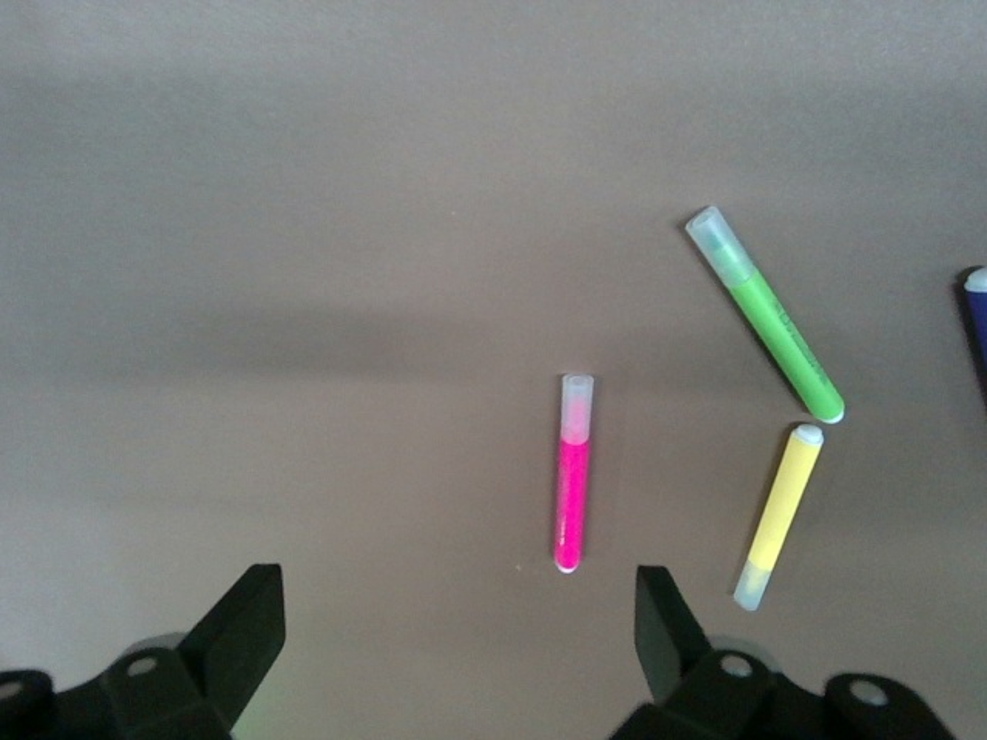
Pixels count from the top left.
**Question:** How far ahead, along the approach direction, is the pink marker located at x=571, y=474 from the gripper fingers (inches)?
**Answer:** 6.6 inches forward.

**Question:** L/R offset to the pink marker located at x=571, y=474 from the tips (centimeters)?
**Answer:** Around 5.1 centimeters to the right.

